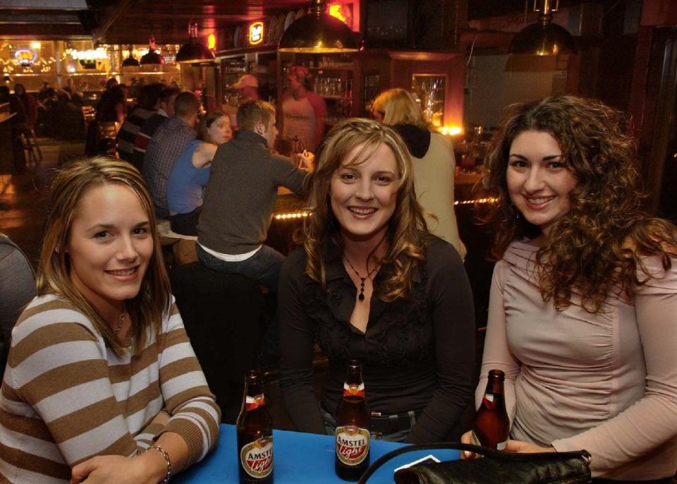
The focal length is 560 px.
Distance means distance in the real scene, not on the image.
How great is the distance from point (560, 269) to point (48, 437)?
4.21ft

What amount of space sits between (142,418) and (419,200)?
211 centimetres

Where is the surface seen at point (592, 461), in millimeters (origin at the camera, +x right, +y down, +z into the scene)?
(606, 525, 1344)

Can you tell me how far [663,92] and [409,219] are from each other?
511cm

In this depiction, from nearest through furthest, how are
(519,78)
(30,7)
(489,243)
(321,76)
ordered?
(489,243), (321,76), (519,78), (30,7)

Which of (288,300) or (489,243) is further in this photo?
(489,243)

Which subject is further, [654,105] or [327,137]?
[654,105]

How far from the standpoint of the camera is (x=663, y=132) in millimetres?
5707

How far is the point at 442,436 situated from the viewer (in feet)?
5.61

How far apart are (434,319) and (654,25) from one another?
5.28m

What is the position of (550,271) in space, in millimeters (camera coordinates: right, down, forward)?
(551, 76, 1461)

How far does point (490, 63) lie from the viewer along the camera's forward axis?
379 inches

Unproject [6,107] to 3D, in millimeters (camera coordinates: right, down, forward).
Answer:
(-6261, -2535, 10609)

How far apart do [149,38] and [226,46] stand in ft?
11.3

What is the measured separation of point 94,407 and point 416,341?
92 cm

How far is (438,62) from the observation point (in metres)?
6.23

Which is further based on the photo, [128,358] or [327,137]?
[327,137]

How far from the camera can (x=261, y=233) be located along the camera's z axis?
3410 millimetres

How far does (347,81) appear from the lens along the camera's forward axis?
6574 millimetres

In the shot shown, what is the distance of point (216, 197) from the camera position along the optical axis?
3.32 m

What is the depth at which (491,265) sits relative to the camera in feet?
14.5

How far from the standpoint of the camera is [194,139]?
4.48 metres

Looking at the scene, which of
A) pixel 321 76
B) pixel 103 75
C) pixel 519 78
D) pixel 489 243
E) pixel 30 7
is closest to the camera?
pixel 489 243
